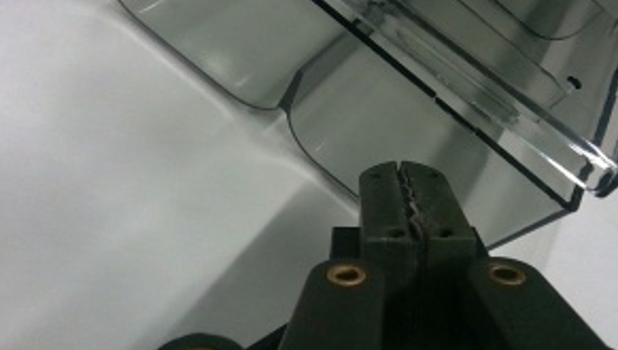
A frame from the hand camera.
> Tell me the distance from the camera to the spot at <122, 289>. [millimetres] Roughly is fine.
Its depth is about 98 mm.
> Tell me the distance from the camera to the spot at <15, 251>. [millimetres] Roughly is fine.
Its depth is about 95 mm.
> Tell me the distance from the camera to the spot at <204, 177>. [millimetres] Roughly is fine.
Its depth is about 115 mm.
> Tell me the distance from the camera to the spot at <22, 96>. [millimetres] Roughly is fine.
Its depth is about 110 mm.
